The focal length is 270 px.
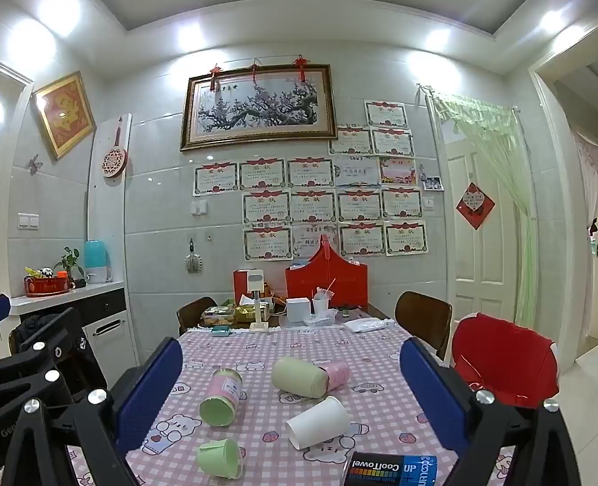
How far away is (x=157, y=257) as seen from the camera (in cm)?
155.9

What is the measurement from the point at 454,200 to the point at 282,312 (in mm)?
2033

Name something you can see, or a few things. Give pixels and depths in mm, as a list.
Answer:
- black-and-blue canister (391, 476): 211 mm
- pale green cup (220, 458): 263 mm
- white paper cup (318, 422): 352 mm
- green lid (219, 402): 402 mm

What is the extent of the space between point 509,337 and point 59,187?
2323mm

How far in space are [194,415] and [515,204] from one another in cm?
249.9

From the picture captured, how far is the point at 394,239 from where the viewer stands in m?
1.577

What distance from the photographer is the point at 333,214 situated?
157.7 centimetres

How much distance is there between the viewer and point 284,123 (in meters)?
1.578

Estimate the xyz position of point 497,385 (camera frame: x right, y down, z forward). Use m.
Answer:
(0.571, 0.387, 0.541)

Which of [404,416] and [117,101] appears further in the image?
[117,101]

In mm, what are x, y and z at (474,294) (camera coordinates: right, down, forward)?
(1645, 451, 2137)

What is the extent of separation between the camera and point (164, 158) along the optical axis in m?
1.579

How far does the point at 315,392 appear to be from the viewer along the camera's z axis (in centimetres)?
49.1

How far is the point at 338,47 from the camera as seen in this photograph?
160.9cm

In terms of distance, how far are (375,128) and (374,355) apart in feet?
4.588

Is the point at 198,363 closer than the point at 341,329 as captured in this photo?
Yes

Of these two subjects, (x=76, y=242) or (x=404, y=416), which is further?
(x=76, y=242)

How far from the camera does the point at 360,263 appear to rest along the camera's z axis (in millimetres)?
1570
